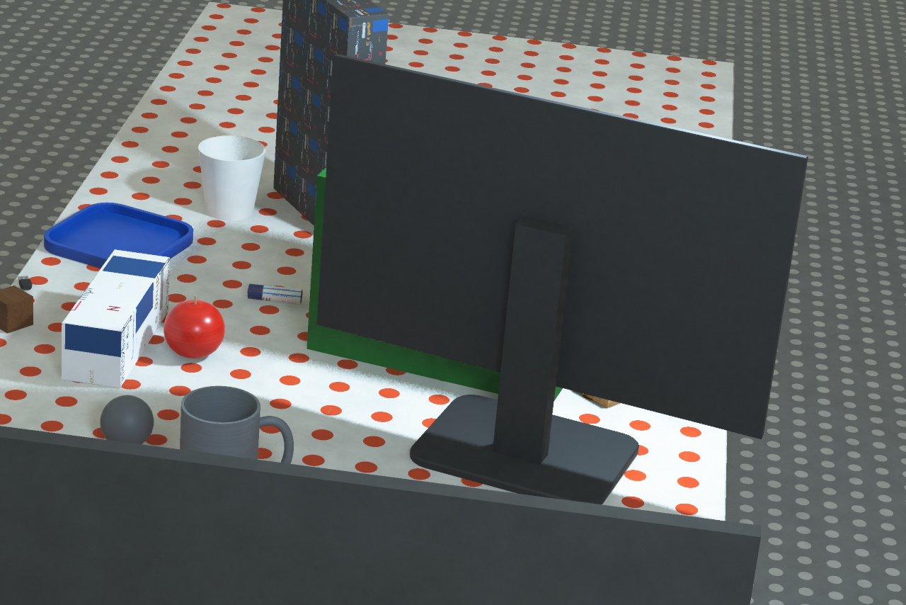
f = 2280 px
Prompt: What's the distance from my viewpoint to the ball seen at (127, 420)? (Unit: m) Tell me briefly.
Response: Looks like 2.39m.

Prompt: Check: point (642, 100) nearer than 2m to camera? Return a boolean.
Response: false

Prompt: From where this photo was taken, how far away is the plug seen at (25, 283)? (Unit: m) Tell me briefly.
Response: Roughly 2.74m from the viewpoint.

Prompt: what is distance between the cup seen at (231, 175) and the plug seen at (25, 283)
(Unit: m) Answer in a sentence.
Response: They're about 0.33m apart.

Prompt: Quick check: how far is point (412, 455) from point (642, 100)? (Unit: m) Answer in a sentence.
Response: I'd say 1.21m.

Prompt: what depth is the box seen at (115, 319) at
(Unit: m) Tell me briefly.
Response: 2.54m, roughly.

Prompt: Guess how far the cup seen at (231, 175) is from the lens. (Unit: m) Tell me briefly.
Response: Roughly 2.94m.

